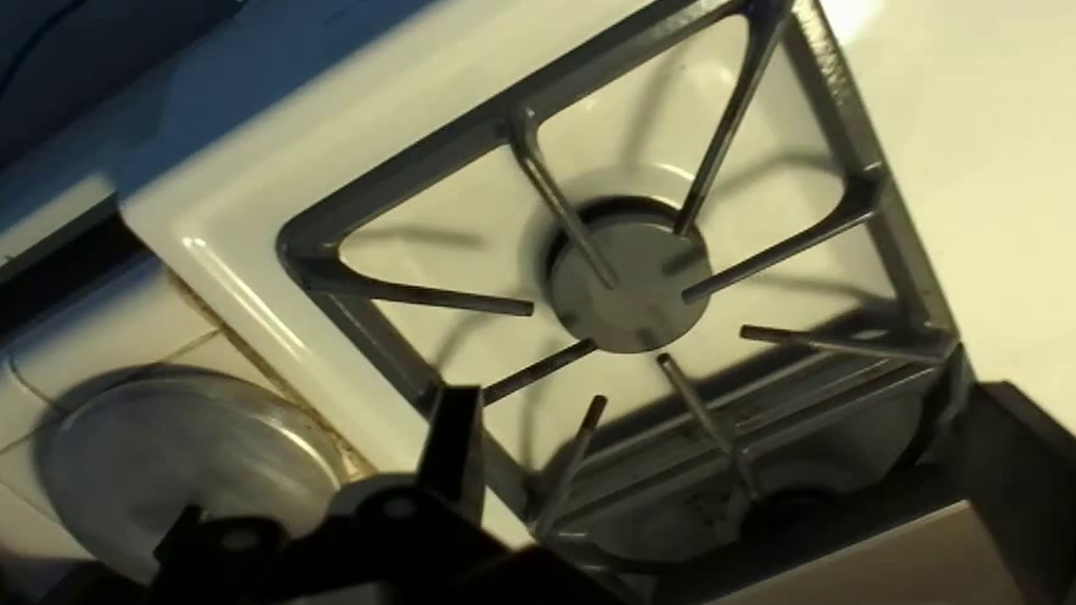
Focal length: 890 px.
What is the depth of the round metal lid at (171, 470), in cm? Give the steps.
True size ~ 14.8 cm
Opposite edges: (55, 506), (318, 426)
Apparent size = sqrt((318 - 55)**2 + (506 - 426)**2) = 275 px
Distance from the camera = focal length * true size / apparent size = 890 * 14.8 / 275 = 47.9 cm
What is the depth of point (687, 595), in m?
0.516
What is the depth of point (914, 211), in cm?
42.5
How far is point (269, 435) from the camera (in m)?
0.439
